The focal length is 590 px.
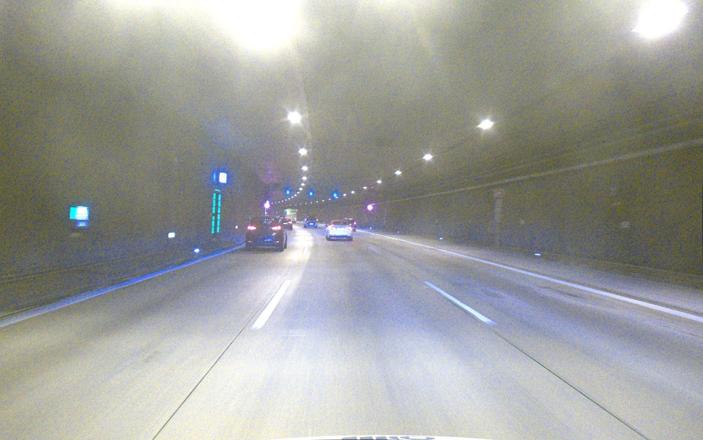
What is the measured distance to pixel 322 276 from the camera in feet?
52.9

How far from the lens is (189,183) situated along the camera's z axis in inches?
1030

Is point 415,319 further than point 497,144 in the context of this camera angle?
No

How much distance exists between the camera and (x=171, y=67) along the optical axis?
50.9 ft

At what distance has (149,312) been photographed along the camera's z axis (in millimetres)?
9545

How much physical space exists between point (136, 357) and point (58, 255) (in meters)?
8.24

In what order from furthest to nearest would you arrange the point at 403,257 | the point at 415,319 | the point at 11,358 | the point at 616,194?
the point at 403,257 > the point at 616,194 > the point at 415,319 > the point at 11,358

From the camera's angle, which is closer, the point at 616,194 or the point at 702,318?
the point at 702,318

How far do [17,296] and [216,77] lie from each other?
8.09 meters

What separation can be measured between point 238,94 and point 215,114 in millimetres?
4377

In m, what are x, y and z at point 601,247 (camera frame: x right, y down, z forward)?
(8.87, 1.07, 21.52)

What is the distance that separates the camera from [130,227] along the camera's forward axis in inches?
725

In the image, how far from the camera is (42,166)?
1266 cm

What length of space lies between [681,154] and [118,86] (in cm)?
1601

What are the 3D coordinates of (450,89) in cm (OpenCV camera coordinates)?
(261, -336, 1646)

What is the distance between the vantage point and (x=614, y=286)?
14.3 metres

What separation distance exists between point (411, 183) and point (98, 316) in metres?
47.6

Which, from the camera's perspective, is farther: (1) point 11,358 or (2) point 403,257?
(2) point 403,257

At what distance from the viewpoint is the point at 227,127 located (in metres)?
25.9

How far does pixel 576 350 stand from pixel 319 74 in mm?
10476

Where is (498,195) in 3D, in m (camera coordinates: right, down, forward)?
(7.99, -1.12, 33.35)

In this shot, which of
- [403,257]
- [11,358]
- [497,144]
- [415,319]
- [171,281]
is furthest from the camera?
[497,144]

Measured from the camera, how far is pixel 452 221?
147ft
